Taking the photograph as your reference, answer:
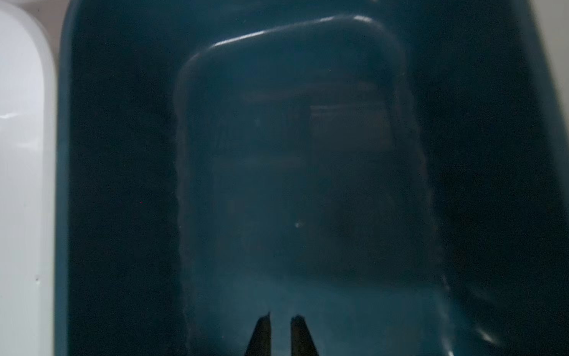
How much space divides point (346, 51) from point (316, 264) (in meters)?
0.112

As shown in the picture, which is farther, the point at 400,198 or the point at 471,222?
the point at 400,198

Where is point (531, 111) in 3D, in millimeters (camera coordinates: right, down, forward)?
(74, -19, 79)

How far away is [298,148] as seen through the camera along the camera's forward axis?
14.6cm

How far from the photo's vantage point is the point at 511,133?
8.6cm

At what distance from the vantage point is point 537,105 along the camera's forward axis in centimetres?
7.7

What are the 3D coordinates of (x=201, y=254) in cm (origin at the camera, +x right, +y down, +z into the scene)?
(-4.6, 4.0, 14.3)

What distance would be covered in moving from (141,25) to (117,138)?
0.051 m

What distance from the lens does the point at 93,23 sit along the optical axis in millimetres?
105

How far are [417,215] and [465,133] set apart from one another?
1.74 inches

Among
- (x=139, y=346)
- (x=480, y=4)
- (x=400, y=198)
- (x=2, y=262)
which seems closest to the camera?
(x=480, y=4)

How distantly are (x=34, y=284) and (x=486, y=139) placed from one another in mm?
247

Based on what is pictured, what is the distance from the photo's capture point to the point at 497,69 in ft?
0.295

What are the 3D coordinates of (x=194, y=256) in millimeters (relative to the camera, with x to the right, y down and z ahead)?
(-50, 41, 144)

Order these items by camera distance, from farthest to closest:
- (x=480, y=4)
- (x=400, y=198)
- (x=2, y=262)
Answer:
(x=2, y=262) → (x=400, y=198) → (x=480, y=4)

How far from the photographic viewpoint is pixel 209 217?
0.146 metres

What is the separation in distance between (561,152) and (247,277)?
0.131 m

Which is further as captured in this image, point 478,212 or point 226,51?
point 226,51

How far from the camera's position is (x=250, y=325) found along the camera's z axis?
0.137 metres

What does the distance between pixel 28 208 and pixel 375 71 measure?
0.751 ft

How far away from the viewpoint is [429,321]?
127 millimetres

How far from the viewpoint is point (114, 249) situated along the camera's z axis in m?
0.108

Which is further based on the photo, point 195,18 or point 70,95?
point 195,18
